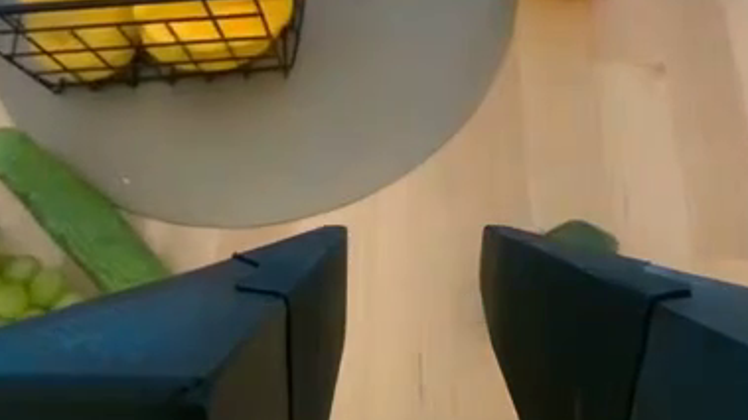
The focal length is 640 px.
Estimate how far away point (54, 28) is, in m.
0.363
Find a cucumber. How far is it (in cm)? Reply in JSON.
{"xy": [72, 210], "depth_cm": 36.7}
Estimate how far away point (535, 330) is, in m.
0.083
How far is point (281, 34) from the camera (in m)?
0.396
